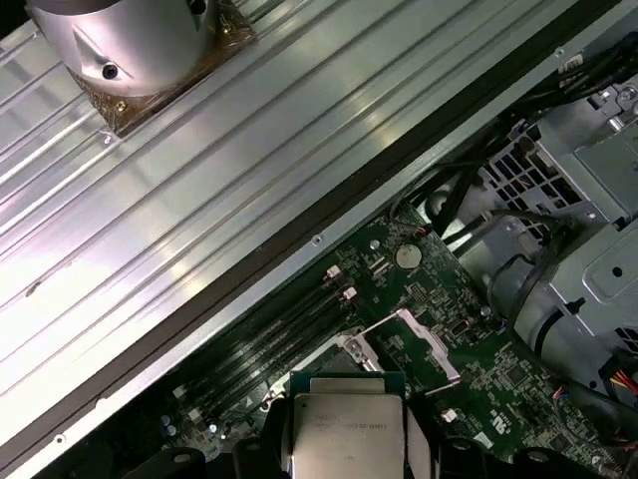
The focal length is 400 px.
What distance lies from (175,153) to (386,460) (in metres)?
0.312

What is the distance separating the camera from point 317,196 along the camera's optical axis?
0.353 metres

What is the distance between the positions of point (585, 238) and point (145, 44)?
0.345 m

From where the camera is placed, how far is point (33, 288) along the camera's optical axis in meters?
0.355

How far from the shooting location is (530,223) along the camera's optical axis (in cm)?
31.2

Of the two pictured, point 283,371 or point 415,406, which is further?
point 283,371

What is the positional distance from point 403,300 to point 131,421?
0.772 feet

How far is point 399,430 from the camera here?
148mm

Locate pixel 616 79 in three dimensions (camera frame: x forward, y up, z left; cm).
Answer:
(21.2, 9.0, -16.2)

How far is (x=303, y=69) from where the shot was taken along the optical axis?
36.3 centimetres

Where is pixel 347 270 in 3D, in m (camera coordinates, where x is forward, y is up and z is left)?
(0.316, -0.020, -0.024)

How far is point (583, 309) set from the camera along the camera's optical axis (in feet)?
0.747

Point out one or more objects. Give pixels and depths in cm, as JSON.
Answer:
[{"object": "ribbed worktop", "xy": [199, 200], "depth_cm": 35.7}]

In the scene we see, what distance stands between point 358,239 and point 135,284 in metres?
0.202

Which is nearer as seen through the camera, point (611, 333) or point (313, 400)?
point (313, 400)

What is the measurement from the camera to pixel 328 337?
310 millimetres

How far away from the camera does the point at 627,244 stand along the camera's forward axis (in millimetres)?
230

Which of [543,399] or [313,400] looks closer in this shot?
[313,400]
